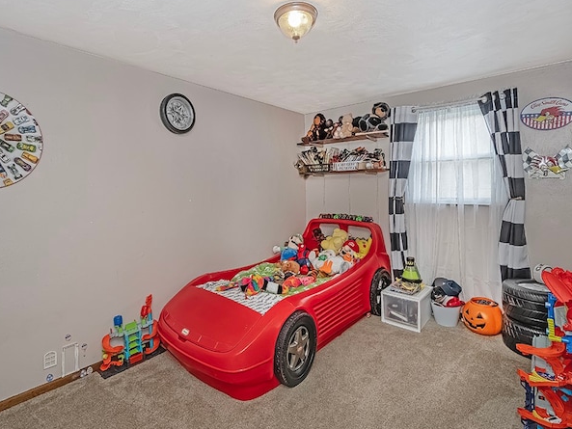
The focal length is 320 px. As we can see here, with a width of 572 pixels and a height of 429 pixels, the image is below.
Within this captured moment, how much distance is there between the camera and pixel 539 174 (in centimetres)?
272

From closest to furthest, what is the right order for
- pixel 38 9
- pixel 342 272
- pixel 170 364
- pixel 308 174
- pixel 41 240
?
pixel 38 9 → pixel 41 240 → pixel 170 364 → pixel 342 272 → pixel 308 174

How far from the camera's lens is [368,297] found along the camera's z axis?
3223 millimetres

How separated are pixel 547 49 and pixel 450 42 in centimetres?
78

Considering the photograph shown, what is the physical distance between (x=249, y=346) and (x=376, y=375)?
3.20 ft

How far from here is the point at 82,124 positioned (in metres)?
2.22

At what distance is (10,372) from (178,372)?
1029 millimetres

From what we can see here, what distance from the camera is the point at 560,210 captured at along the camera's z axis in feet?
8.72

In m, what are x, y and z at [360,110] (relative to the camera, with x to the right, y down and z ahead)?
(0.88, -1.24, 3.75)

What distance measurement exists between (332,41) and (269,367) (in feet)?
7.16

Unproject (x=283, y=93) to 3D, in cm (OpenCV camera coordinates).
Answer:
(-3, -126, 329)

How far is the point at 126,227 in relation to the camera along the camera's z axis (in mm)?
2484

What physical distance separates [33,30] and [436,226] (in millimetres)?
3589

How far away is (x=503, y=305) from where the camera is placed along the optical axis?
2.73m

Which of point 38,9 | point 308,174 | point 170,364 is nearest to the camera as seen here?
point 38,9

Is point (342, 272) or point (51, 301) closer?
point (51, 301)

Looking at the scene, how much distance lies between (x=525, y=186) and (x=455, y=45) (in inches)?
56.0

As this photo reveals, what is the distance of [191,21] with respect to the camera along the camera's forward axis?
1793 mm

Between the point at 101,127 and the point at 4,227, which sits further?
the point at 101,127

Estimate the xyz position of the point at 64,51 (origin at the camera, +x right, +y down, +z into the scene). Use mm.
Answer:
(-1512, -1110, 2111)

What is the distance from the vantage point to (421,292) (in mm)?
3078

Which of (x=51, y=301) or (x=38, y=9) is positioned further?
(x=51, y=301)

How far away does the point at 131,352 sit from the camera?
2492 mm
